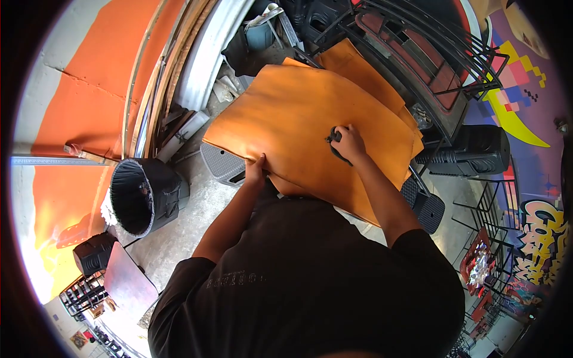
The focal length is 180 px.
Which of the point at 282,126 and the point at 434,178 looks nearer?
the point at 282,126

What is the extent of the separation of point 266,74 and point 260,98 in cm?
16.4

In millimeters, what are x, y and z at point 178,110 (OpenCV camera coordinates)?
(-1112, -645, 1448)

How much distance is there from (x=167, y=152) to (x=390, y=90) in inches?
74.56

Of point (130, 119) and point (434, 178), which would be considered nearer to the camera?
point (130, 119)

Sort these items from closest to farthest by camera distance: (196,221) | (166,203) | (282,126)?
1. (282,126)
2. (166,203)
3. (196,221)

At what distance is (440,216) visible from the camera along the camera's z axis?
3.317ft

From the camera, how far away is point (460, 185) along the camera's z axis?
5.307 feet

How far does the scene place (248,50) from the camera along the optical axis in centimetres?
141.6

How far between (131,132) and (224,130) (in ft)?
4.223

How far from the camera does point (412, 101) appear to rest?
1.537 metres

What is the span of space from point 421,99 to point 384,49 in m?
0.956

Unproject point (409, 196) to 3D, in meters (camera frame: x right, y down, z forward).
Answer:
(0.560, 0.092, 0.762)

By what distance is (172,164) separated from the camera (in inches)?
58.52

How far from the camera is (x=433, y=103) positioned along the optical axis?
0.974m

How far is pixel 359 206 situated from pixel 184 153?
61.56 inches

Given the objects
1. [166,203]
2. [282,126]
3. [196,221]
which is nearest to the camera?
[282,126]

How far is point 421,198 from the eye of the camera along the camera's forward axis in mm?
1055

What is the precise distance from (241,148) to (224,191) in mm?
1014

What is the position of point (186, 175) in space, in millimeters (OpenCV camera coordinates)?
(-1008, -22, 1531)

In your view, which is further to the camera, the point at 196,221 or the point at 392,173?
the point at 196,221

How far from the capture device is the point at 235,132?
25.96 inches

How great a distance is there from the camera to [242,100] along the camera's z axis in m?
0.709
